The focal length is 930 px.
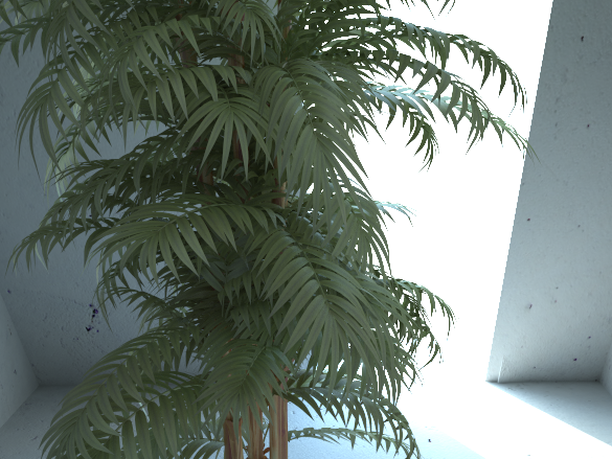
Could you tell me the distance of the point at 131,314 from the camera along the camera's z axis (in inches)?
134

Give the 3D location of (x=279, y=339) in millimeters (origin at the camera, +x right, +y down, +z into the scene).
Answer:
(-43, 180, 1527)

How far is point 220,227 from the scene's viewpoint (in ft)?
4.36

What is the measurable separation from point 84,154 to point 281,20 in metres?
0.55

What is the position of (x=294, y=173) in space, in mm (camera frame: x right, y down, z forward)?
(-15, -74, 1206)

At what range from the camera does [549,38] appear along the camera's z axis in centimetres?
251

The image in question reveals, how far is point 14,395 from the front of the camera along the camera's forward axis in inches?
136

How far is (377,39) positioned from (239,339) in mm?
559

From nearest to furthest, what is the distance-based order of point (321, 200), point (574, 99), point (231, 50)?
point (321, 200) → point (231, 50) → point (574, 99)

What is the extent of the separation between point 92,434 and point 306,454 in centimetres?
179

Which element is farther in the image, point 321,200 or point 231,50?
point 231,50

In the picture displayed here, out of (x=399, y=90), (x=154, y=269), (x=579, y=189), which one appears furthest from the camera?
(x=579, y=189)

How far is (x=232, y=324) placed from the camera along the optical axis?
170 cm

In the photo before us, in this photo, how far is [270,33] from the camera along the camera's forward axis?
172 centimetres

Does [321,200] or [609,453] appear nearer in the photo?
[321,200]

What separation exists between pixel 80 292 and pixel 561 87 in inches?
70.3

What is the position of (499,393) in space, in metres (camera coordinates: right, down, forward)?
(0.73, 0.62, 3.56)

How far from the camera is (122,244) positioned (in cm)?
129

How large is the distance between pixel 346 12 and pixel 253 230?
0.41 meters

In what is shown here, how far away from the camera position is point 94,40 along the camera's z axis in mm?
1426

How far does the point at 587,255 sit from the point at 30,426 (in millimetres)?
2030

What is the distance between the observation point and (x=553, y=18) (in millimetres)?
2458

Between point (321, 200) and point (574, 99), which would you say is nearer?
point (321, 200)
